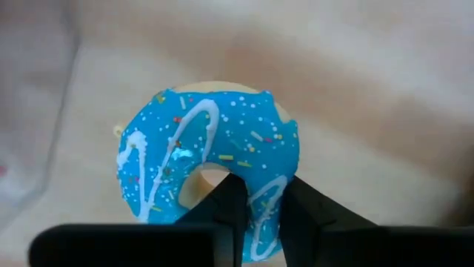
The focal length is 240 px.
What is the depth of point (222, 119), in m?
0.08
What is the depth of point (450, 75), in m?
0.14
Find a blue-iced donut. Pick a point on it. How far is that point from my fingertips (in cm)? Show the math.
Where the fingertips would meet: at (260, 175), depth ≈ 10.9 cm
Blue-iced donut: at (221, 127), depth ≈ 7.7 cm
Ahead = object depth − fingertip depth = 7.7 − 10.9 = -3.2 cm
Right of the fingertips ≈ -1.6 cm
Down from the fingertips ≈ -2.1 cm
Total distance = √(ahead² + right² + down²) = √((-3.2)² + (-1.6)² + (-2.1)²) = 4.1 cm
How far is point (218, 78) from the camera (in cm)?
14.2
